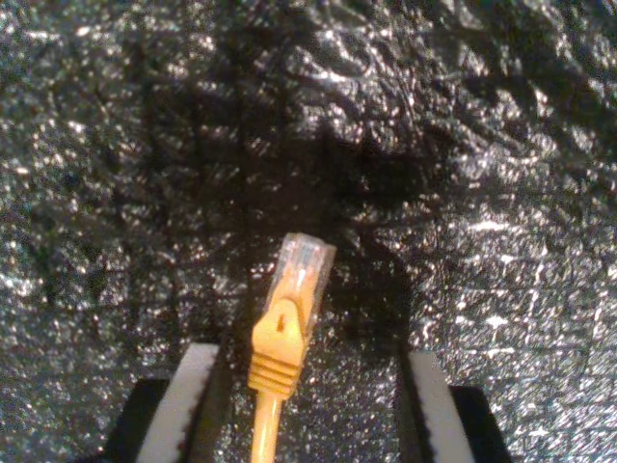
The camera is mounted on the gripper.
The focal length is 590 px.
Depth to the surface at x=246, y=161, please. Answer in centimetres.
13 centimetres
Estimate how far the surface at x=31, y=247 lies from the surface at x=279, y=321 in the physical scene. Answer in centimetres.
6 centimetres
the depth at the surface at x=279, y=321 in centimetres?
13 centimetres
How distant is the surface at x=246, y=161 from the surface at x=6, y=122 in centimetres?
5 centimetres
